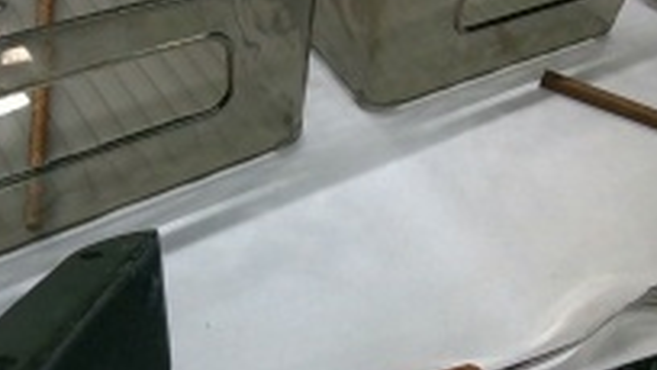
Which sits closer to the camera, the surface at (371, 8) or the surface at (648, 104), in this frame? -> surface at (371, 8)
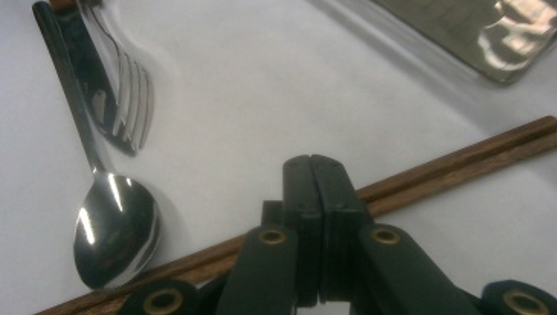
Which sits closer to the camera, the chopsticks at (447, 162) or the surface at (89, 6), in this frame? -> chopsticks at (447, 162)
